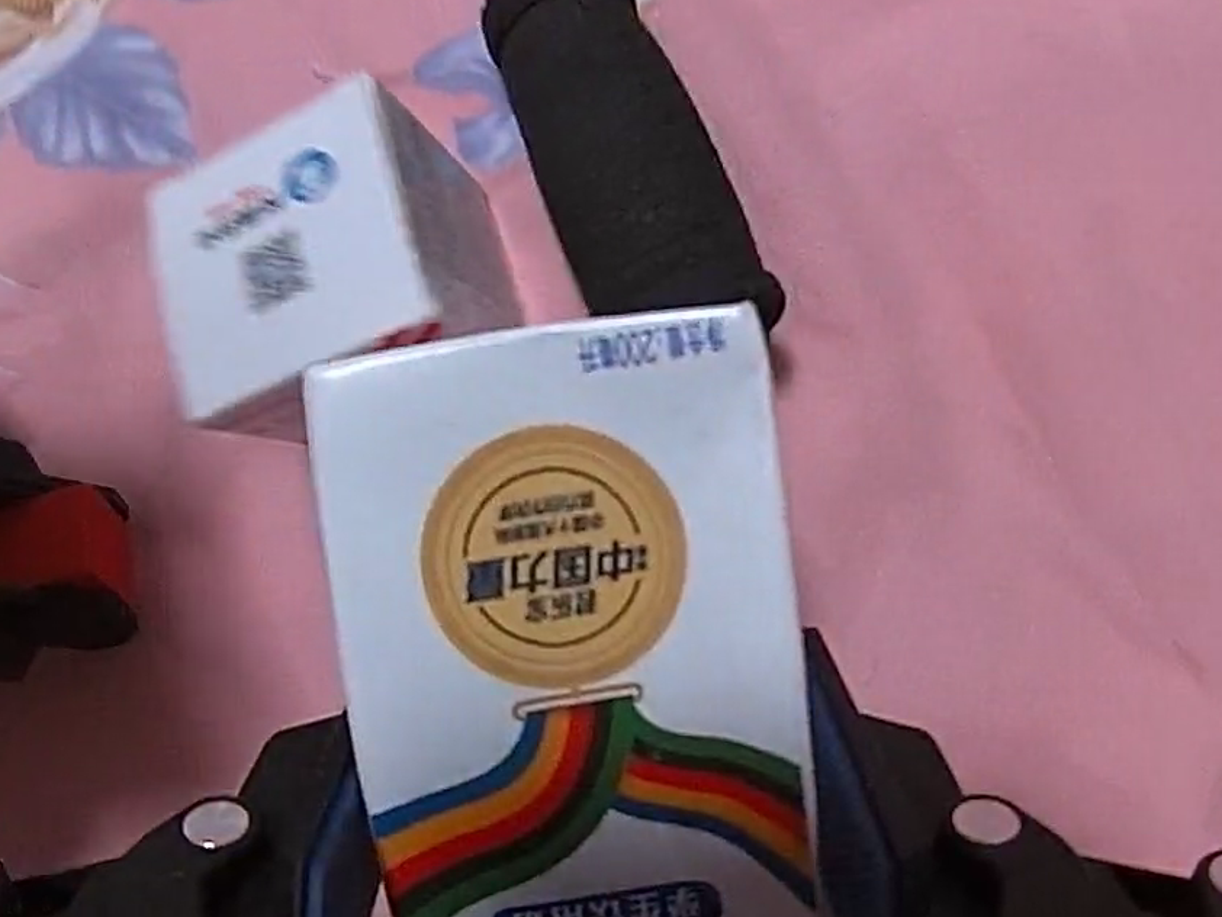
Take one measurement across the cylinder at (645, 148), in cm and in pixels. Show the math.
Actual size ~ 3.3 cm
Endpoints: (541, 197), (703, 122)
Size in the image = sqrt((703 - 541)**2 + (197 - 122)**2) = 179 px
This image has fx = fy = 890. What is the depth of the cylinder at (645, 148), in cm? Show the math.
Depth = focal length * actual size / size in the image = 890 * 3.3 / 179 = 16.4 cm
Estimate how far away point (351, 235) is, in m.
0.128
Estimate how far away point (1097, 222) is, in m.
0.172
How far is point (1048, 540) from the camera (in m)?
0.156
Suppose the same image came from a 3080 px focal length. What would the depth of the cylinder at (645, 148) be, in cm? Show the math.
Depth = focal length * actual size / size in the image = 3080 * 3.3 / 179 = 56.8 cm
